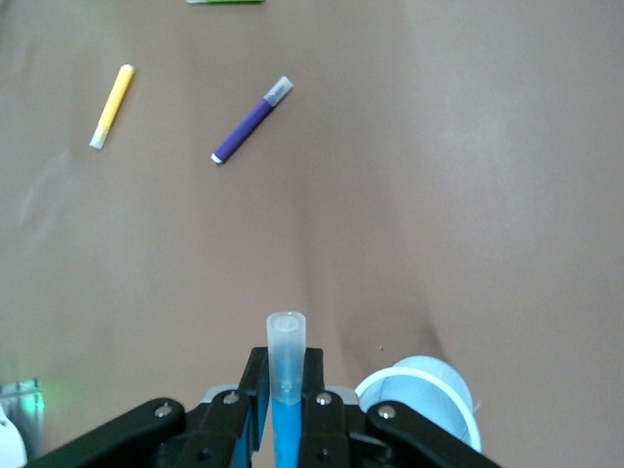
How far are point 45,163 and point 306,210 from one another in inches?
19.03

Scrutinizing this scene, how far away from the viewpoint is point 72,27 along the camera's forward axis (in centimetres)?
65.3

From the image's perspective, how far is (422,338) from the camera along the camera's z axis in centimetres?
34.7

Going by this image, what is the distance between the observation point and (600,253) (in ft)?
1.008

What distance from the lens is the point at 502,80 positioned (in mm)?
362

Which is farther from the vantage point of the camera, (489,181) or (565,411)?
(489,181)

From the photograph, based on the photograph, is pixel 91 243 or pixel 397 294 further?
pixel 91 243

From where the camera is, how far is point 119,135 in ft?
1.826

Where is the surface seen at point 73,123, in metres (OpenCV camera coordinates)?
(-0.389, -0.181, 0.603)

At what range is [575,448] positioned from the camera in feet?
0.954

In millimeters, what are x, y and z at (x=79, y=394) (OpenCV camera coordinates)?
(-311, 211, 495)

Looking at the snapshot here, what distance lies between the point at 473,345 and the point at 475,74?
26.1cm

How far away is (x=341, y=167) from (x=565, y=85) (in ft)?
0.722

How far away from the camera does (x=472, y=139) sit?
362 millimetres

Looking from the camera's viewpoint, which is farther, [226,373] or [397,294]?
[226,373]

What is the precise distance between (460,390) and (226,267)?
27.7 centimetres

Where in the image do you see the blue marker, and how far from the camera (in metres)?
(286, 376), 0.145 metres

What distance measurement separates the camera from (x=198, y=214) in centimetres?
47.2
